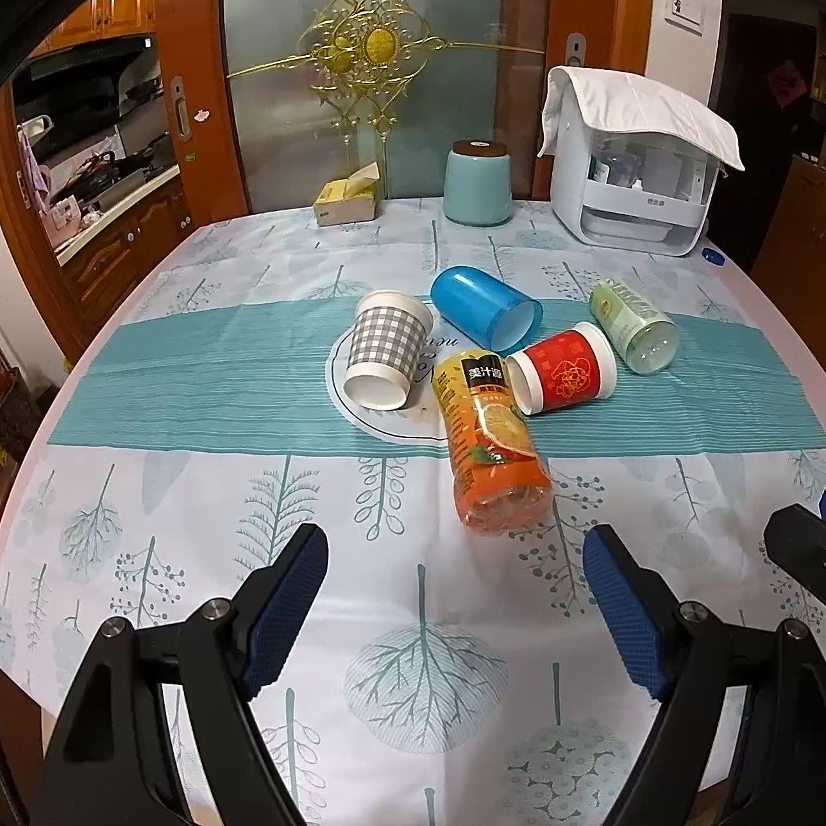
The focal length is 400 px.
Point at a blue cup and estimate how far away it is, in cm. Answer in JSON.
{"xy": [486, 309], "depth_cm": 34.6}
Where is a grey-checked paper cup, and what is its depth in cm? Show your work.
Pixel: (394, 323)
Edge pixels: (363, 406), (403, 293)
Apparent span = sqrt((403 - 363)**2 + (406 - 293)**2) = 120 px
Physical span ~ 10.2 cm
Distance = focal length * physical span / apparent span = 400 * 10.2 / 120 = 34.0 cm
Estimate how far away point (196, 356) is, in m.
0.38
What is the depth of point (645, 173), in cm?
47.0
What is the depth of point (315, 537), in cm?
10.8
